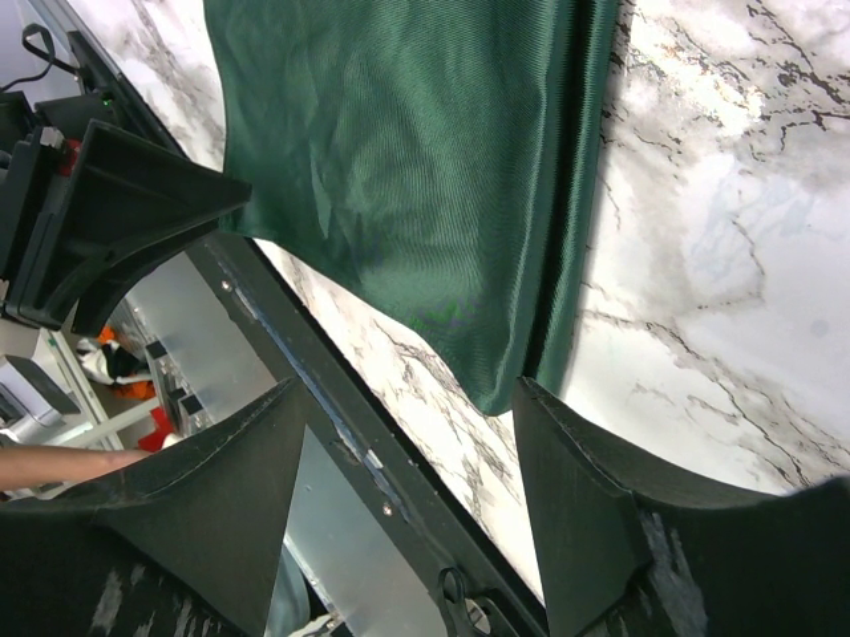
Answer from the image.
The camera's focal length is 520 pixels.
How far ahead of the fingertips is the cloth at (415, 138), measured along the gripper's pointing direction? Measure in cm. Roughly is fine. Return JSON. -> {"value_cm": 11}
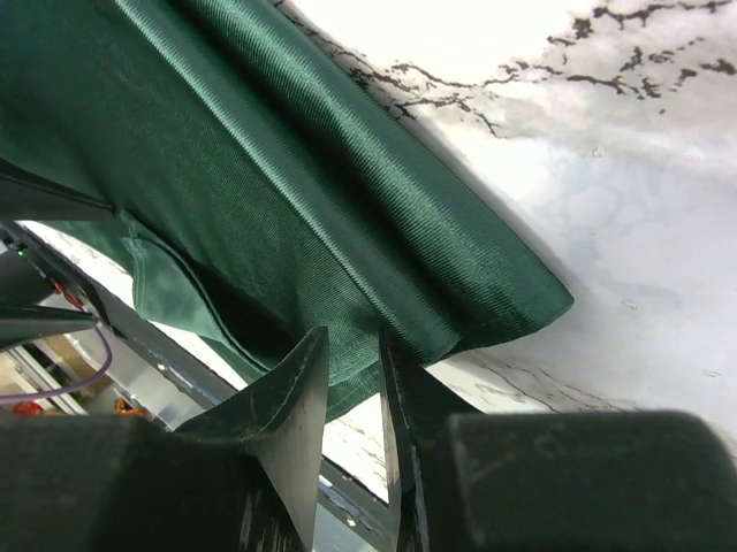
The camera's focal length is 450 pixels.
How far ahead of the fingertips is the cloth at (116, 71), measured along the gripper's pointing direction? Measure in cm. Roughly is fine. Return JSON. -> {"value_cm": 7}
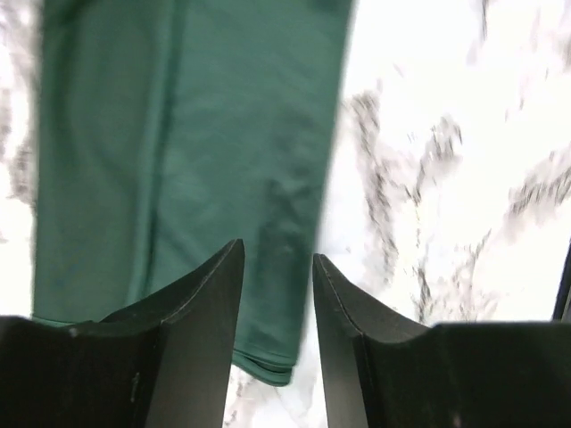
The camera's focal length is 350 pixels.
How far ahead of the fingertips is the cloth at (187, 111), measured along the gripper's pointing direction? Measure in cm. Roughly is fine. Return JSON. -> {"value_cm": 8}
